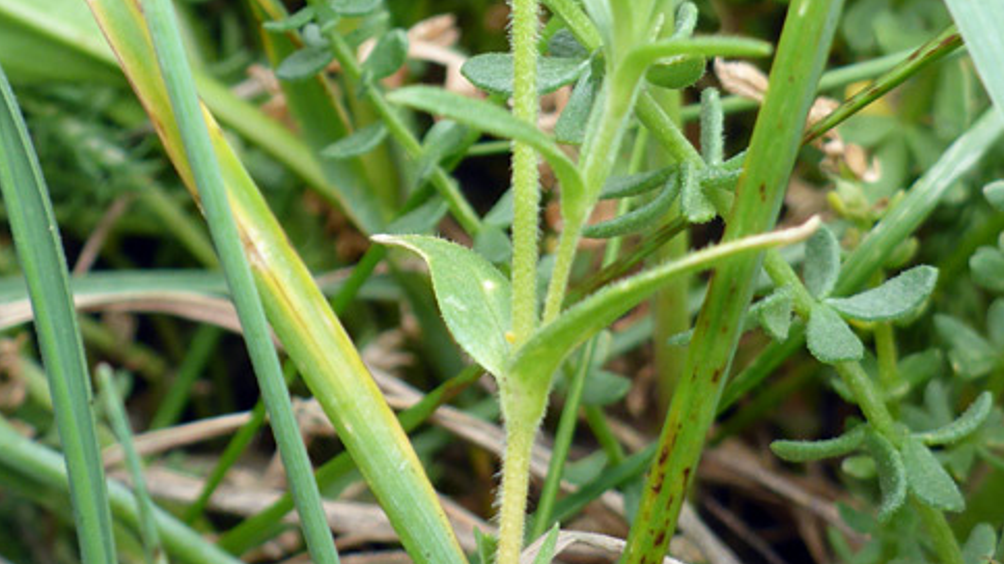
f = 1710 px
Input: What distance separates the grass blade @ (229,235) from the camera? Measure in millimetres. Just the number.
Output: 103
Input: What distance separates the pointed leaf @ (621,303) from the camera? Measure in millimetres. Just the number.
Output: 87
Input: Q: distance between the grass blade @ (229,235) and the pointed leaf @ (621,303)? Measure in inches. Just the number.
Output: 1.1
